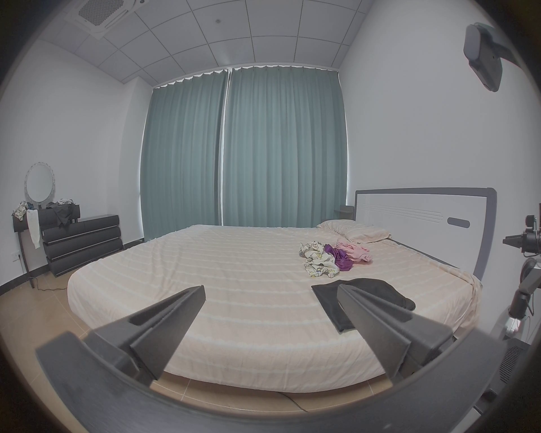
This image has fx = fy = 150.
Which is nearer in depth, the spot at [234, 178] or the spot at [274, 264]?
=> the spot at [274, 264]
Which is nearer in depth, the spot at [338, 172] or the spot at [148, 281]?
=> the spot at [148, 281]
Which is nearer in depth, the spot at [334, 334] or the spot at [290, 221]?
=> the spot at [334, 334]
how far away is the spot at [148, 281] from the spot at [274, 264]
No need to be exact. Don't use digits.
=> sixty centimetres
